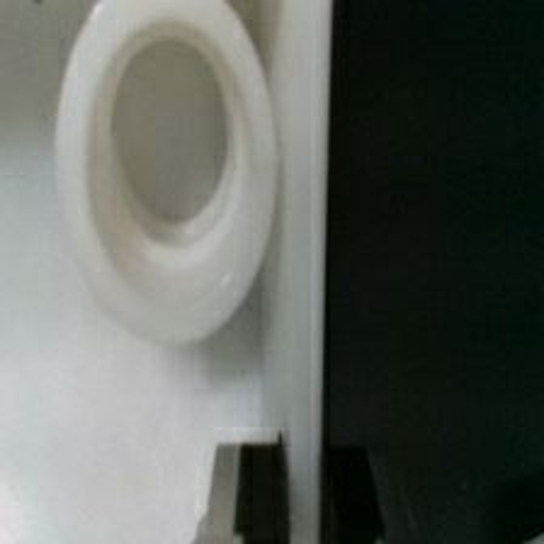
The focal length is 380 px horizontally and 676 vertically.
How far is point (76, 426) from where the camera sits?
105 millimetres

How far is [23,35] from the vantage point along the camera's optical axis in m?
0.075

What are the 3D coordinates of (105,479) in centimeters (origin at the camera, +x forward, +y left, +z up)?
(11.0, 4.9, -3.4)

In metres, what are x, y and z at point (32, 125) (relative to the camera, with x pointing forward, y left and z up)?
(0.090, 0.057, 0.019)

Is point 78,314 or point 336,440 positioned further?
point 336,440

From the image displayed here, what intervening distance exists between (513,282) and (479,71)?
43 millimetres

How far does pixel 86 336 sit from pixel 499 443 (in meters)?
0.137

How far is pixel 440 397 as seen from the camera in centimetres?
12.5

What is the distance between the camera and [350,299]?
0.109 meters

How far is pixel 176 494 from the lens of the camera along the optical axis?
0.379 ft

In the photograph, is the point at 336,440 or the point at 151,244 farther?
the point at 336,440

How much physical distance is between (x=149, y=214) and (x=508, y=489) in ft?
0.455

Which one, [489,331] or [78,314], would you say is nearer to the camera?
[78,314]

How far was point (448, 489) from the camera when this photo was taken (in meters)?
0.135

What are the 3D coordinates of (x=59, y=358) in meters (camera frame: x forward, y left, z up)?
(0.101, 0.057, -0.013)

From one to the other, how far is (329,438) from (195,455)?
0.137ft

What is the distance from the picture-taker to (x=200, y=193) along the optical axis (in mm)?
101

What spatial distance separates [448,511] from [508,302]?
0.151ft

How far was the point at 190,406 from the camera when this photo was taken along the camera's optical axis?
11.2 cm

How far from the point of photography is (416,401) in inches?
4.85

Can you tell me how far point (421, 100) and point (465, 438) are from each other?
70mm
